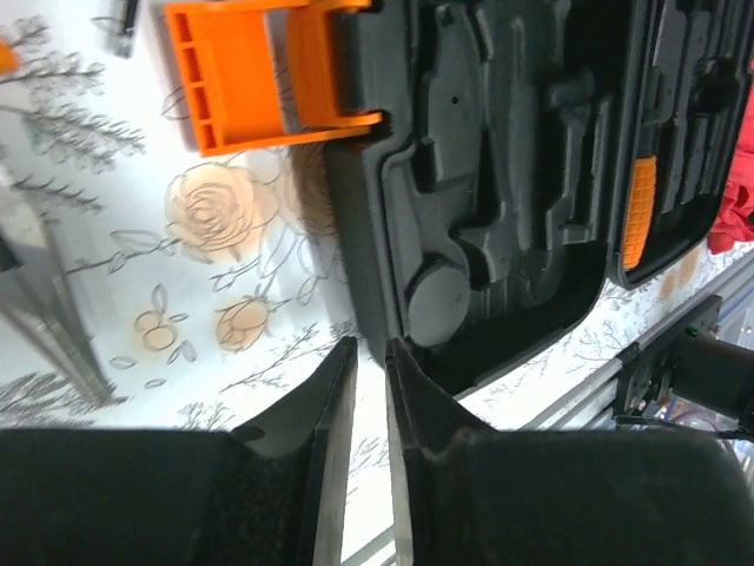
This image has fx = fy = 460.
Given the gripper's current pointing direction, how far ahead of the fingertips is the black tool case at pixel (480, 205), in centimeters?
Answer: 6.7cm
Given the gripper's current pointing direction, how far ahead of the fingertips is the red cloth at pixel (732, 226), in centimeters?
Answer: 21.0cm
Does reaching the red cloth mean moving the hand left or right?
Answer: Right
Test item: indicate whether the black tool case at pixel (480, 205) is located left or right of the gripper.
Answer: Right
